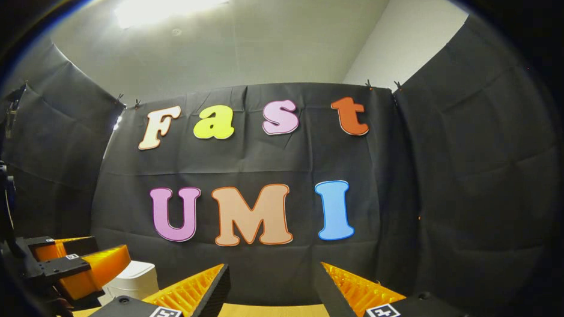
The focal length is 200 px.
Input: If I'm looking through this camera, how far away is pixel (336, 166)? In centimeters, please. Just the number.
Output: 90.7
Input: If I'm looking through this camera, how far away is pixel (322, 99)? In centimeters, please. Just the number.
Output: 111.3
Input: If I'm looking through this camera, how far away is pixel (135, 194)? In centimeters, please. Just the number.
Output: 84.7
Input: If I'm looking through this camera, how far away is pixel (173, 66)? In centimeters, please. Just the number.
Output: 194.6
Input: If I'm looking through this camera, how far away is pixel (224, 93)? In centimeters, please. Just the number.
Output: 117.6
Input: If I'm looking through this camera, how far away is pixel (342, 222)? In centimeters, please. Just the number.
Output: 79.1
